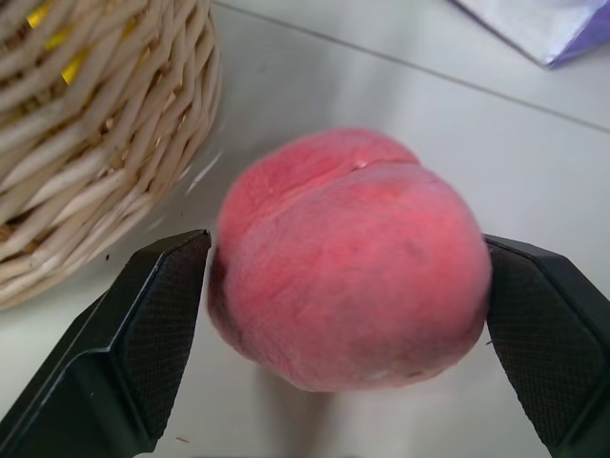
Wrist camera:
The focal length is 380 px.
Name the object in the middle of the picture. A pinkish-red peach
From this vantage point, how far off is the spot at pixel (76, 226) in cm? 10.6 cm
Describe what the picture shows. A pinkish-red peach sits between two dark gripper fingers above a white surface, with a wicker basket at the upper left and part of a white and purple item at the upper right.
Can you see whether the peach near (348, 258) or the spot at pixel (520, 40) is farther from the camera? the spot at pixel (520, 40)
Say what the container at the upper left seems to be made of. Woven wicker
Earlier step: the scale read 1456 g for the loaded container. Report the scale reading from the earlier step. 1456 g
